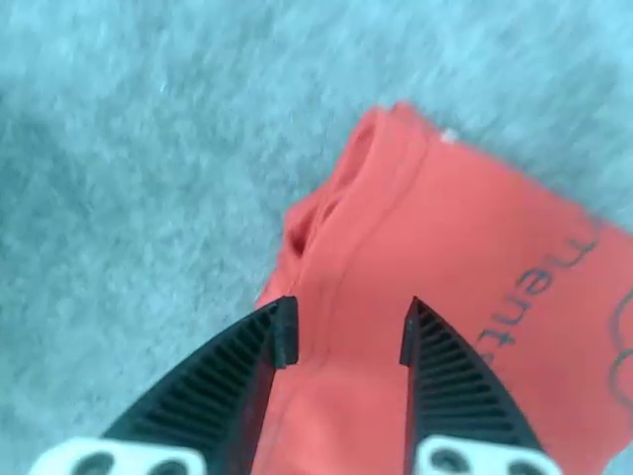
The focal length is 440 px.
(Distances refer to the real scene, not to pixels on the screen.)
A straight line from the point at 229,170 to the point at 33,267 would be 79 millimetres long.
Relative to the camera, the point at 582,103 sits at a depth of 161 millimetres.
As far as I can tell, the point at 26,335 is 167 millimetres from the camera.
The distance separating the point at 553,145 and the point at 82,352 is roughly 193 millimetres.
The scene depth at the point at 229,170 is 156 millimetres.
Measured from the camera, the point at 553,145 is 165 millimetres away.
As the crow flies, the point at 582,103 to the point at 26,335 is 221 millimetres.
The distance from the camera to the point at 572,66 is 157 millimetres.
